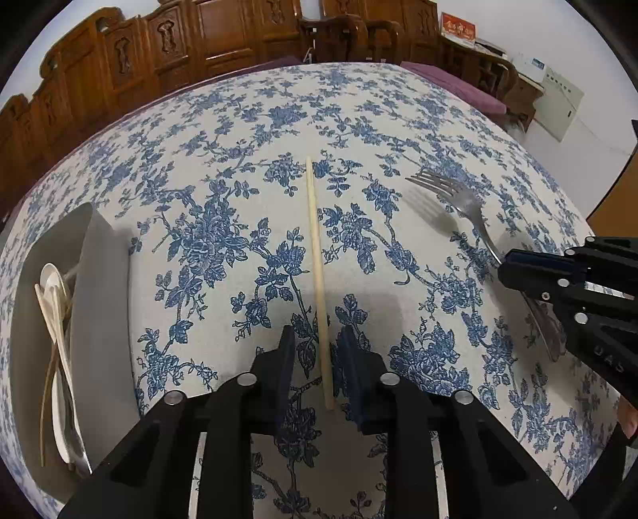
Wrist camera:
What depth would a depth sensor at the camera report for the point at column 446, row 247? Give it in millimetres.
about 160 millimetres
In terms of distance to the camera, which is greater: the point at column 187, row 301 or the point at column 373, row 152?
the point at column 373, row 152
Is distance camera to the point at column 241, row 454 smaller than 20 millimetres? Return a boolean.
false
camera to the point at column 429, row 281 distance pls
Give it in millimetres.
about 147 millimetres
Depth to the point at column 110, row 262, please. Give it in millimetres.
about 127 millimetres
